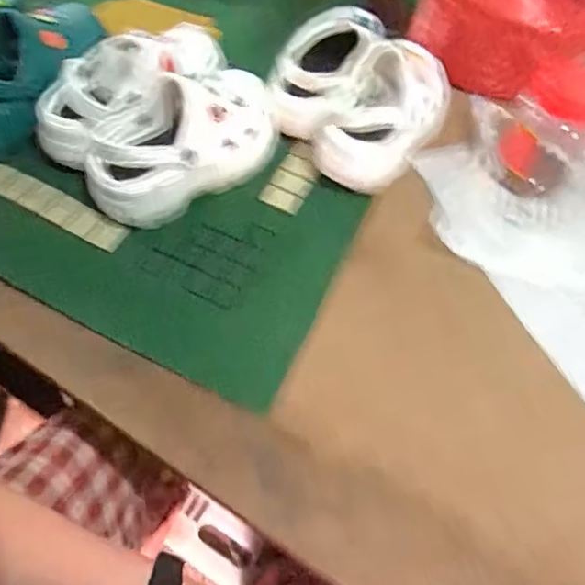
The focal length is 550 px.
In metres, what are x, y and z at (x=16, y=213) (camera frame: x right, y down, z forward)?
(-0.305, -0.088, 0.573)

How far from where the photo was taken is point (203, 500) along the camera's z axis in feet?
3.381

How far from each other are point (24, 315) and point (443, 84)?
577 millimetres

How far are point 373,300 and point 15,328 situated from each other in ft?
1.198

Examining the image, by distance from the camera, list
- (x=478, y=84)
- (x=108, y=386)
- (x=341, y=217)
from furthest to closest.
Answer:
(x=478, y=84), (x=341, y=217), (x=108, y=386)

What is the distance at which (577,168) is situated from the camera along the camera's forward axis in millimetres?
679

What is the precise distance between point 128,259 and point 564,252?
0.474 metres

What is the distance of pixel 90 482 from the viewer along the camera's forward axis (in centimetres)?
58.6

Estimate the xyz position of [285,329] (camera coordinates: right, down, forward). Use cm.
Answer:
(-1.0, 3.4, 55.4)

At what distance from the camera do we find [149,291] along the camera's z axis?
55.9 cm

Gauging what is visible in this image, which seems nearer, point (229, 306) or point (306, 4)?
point (229, 306)

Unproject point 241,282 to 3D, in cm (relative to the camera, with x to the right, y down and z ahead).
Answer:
(-5.5, -1.3, 57.7)

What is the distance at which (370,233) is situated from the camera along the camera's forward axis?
624 mm

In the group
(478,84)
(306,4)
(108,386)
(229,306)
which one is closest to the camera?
(108,386)

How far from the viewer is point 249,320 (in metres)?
0.554

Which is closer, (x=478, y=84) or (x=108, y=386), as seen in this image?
(x=108, y=386)

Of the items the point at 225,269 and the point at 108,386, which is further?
the point at 225,269

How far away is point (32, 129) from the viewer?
58.3 centimetres

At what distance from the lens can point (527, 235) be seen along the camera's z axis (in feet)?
2.131

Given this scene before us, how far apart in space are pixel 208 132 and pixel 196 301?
7.33 inches

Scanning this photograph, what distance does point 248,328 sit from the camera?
1.804 ft

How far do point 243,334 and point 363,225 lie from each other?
191 millimetres

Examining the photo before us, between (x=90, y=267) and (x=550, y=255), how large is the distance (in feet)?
1.627
